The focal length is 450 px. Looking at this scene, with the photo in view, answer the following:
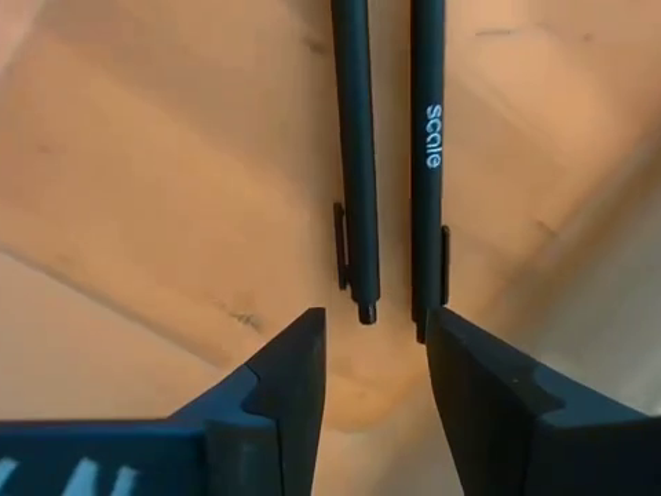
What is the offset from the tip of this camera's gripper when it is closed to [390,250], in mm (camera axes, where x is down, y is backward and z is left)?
(-18, -48, -8)

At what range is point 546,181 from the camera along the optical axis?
15.8 centimetres

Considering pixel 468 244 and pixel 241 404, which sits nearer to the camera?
pixel 241 404

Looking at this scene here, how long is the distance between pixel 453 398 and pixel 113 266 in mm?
114

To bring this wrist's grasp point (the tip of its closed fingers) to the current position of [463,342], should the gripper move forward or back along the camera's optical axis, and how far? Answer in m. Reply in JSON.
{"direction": "back", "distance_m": 0.026}

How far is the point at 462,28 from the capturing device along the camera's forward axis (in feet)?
0.442

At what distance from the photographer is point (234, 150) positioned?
0.456 ft

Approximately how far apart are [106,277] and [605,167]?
0.583ft

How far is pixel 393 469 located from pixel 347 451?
0.023 metres

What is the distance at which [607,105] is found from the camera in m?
0.152

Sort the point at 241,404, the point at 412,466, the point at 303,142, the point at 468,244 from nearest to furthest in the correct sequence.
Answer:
the point at 241,404 < the point at 303,142 < the point at 468,244 < the point at 412,466

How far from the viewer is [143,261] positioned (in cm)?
14.7

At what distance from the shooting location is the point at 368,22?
131mm

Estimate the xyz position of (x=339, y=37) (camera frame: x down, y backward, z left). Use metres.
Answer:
(-0.059, -0.126, -0.003)

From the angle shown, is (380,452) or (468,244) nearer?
(468,244)

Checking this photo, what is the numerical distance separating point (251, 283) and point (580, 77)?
13.1cm

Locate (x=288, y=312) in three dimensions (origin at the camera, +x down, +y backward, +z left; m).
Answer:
(0.023, -0.160, 0.015)

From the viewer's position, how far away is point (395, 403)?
0.180 meters

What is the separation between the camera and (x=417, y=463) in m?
0.186

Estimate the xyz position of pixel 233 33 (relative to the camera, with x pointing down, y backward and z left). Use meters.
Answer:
(-0.060, -0.125, 0.027)

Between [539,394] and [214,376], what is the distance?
12.8 cm

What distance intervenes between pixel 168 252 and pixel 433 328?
0.092 meters

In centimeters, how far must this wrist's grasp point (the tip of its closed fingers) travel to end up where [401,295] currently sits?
5.7

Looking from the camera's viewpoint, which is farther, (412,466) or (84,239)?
(412,466)

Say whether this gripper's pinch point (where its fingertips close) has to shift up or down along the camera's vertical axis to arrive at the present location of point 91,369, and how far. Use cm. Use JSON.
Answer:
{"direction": "down", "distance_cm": 2.3}

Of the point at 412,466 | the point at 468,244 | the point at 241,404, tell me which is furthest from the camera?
the point at 412,466

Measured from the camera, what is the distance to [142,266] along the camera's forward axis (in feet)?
0.483
